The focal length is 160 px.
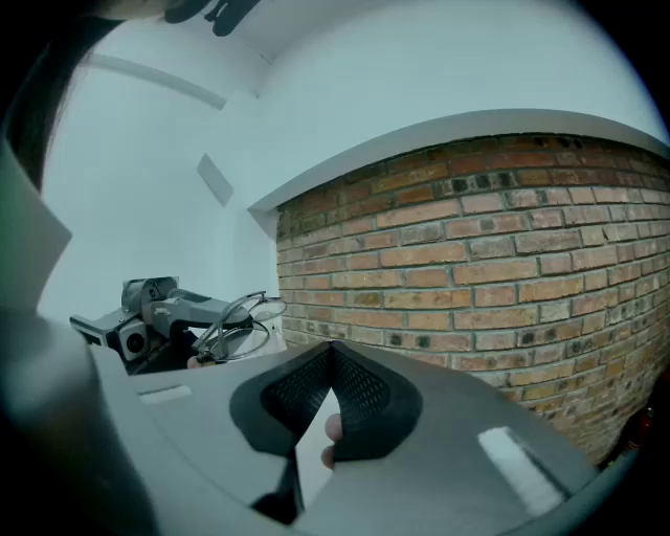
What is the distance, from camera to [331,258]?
56.3cm

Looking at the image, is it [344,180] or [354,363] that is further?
[344,180]

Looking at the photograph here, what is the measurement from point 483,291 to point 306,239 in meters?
0.618

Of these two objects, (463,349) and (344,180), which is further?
(344,180)

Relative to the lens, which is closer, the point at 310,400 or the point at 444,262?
the point at 310,400

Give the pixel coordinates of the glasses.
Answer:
[240, 320]

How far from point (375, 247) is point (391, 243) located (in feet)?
0.165

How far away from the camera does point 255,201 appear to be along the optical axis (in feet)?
1.925

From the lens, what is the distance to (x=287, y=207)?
71.1 centimetres

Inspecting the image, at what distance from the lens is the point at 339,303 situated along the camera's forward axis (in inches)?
21.12

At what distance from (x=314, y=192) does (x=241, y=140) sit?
1.595 ft

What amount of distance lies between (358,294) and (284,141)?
24.78 inches

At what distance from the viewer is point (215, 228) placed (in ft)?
1.912

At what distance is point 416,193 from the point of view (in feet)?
1.363

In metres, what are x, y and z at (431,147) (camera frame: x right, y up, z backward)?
(0.297, 0.366, -0.380)

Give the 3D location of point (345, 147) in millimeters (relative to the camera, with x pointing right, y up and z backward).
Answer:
(25, 314, -365)

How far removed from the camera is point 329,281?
56.5cm

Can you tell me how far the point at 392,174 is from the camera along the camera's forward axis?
454 mm
